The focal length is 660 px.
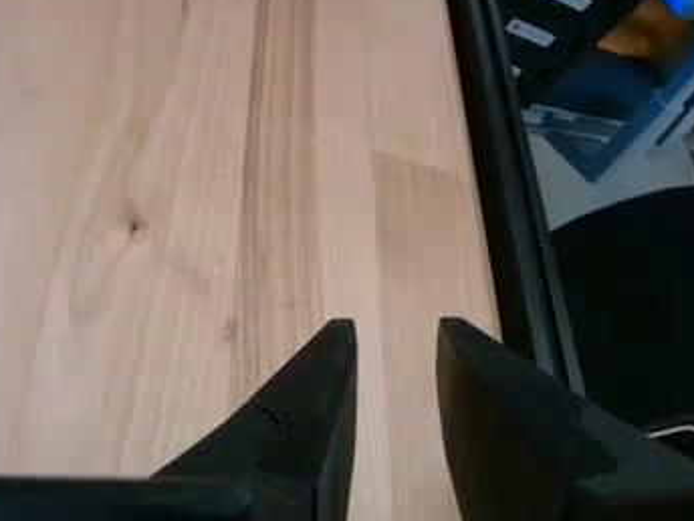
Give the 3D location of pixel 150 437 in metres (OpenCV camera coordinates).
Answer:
(-0.047, 0.042, 0.157)

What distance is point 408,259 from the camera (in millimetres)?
222

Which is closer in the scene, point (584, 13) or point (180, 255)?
point (180, 255)

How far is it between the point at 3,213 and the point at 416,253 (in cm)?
12.7

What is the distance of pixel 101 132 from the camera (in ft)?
0.62

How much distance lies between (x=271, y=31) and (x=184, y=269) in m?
0.11

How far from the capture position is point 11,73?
18.3cm

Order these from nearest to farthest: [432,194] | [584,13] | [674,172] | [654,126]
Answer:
[432,194]
[584,13]
[654,126]
[674,172]

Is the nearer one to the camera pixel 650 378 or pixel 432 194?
pixel 432 194

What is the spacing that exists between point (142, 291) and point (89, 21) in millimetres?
95

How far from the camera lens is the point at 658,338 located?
1.563 feet

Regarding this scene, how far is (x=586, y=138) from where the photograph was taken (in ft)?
3.27

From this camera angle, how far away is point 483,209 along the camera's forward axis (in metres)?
0.26

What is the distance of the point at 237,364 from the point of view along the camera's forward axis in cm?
17.6

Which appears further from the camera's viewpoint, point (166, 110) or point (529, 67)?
point (529, 67)

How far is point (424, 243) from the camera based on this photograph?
0.23 m

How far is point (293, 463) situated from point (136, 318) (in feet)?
0.39

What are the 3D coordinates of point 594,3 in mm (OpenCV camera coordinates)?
(199, -207, 518)

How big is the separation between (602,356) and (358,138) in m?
0.32

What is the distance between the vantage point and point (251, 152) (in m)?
0.21

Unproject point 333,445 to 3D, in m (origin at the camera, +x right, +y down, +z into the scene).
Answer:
(-0.001, 0.019, 0.069)

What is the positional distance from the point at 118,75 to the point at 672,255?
1.429 feet

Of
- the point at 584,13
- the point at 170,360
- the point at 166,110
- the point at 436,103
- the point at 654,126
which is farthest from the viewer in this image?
the point at 654,126
